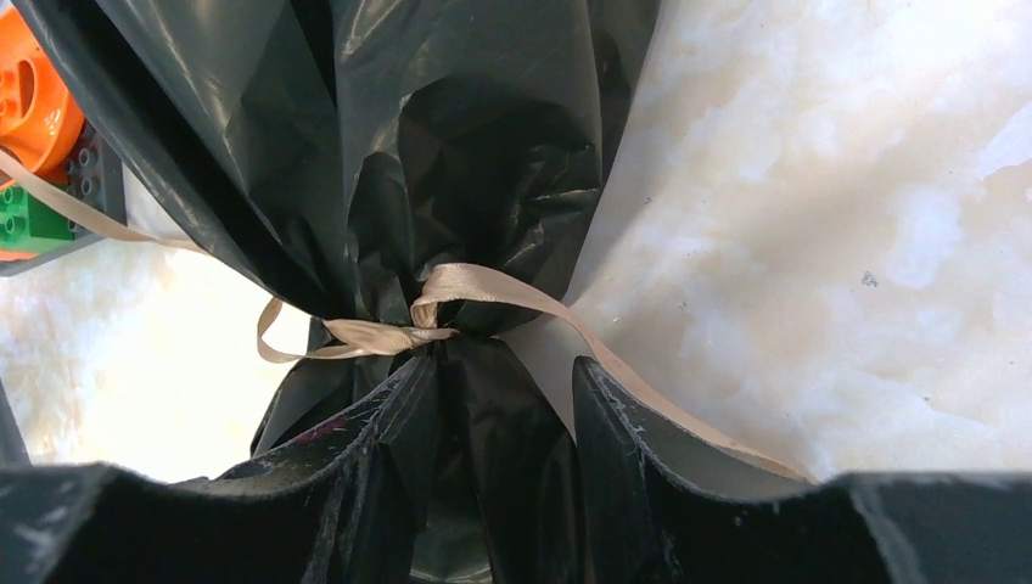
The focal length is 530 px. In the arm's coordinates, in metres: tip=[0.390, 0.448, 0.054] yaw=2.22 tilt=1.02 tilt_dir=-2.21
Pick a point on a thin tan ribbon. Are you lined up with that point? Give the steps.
Thin tan ribbon: pixel (460, 280)
Where the gripper would land if lowered vertically: (502, 368)
Offset right in the image ≈ -0.003 m
Offset up in the image ≈ 0.022 m
Image right, in the arm's axes = (cos(yaw), sin(yaw)) = (cos(2.22), sin(2.22)) = (-0.605, 0.797)
Image up, in the arm's axes = (-sin(yaw), cos(yaw)) = (-0.797, -0.605)
Move = offset right × image right + offset up × image up = -0.003 × (-0.605, 0.797) + 0.022 × (-0.797, -0.605) = (-0.016, -0.016) m
New position = tip + move = (0.390, 0.448) + (-0.016, -0.016) = (0.374, 0.432) m
Length of the move = √((-0.016)² + (-0.016)²) = 0.023 m
Lined up (within 0.02 m)? 0.023 ≥ 0.02, so no
